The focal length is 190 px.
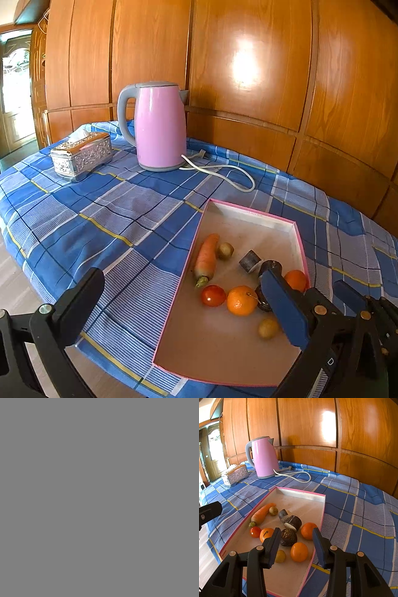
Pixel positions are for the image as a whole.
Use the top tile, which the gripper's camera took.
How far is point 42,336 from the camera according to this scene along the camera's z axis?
37mm

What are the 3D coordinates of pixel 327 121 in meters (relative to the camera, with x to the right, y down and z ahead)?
(0.382, -0.232, 0.424)

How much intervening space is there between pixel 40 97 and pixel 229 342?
2.850m

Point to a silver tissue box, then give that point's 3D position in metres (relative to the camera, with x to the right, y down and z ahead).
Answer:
[81,154], at (-0.314, -0.126, 0.427)

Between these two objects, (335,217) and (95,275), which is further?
(335,217)

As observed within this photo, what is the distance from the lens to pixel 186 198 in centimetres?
40.8

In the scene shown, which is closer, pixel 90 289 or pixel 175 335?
pixel 90 289

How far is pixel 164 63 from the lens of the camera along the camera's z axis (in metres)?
0.533

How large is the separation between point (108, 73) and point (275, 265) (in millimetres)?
907

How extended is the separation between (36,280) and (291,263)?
441 millimetres

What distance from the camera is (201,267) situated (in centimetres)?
23.1

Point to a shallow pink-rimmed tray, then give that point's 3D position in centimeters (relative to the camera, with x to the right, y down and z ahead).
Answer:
(248, 216), at (9.7, 3.2, 36.1)

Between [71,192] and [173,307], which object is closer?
[173,307]

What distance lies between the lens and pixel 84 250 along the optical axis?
0.253m

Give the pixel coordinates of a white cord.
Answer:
(224, 170)

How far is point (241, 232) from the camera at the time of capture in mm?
341

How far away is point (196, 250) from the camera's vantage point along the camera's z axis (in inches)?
10.84

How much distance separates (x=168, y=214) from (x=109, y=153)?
337 mm

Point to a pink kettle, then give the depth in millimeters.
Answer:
(158, 125), 441 millimeters

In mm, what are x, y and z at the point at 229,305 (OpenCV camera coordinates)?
(40, 128, 200)

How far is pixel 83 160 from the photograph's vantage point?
0.439 meters

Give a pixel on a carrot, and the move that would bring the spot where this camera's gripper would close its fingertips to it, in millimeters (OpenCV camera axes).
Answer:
(207, 256), offset (24, 34, 119)

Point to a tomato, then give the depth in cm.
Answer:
(212, 295), 20.6 cm
